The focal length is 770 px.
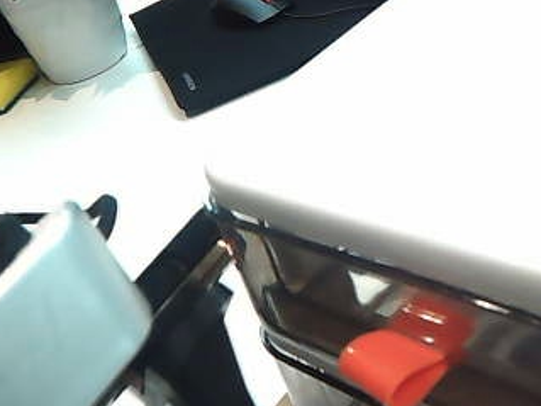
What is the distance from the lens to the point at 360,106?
190mm

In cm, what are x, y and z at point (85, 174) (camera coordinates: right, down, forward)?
(-18.8, -3.0, 77.6)

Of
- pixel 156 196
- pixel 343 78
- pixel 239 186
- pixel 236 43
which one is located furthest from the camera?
pixel 236 43

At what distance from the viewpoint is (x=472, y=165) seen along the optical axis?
0.517 feet

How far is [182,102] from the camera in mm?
805

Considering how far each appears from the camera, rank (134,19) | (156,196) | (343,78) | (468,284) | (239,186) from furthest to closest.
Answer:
(134,19) → (156,196) → (343,78) → (239,186) → (468,284)

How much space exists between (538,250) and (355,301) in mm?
47

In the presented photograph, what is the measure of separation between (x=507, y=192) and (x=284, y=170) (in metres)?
0.05

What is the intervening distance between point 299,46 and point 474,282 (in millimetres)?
711

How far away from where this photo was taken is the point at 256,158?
182mm

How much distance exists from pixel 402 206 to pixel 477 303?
0.02 meters

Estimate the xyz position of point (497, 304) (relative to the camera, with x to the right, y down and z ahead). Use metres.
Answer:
(0.040, 0.018, 0.140)

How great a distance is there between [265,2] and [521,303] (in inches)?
31.72

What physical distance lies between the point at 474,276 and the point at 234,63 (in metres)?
0.72

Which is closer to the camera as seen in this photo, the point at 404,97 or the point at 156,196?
the point at 404,97

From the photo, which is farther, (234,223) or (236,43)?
(236,43)

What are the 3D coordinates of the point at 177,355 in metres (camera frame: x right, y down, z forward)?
(-0.022, 0.037, 0.184)

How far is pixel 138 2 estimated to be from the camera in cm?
118.6

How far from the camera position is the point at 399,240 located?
5.86 inches

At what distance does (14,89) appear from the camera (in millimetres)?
1017

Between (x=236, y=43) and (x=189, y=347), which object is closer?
(x=189, y=347)

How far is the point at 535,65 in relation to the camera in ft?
0.61

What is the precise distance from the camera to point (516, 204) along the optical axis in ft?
0.47
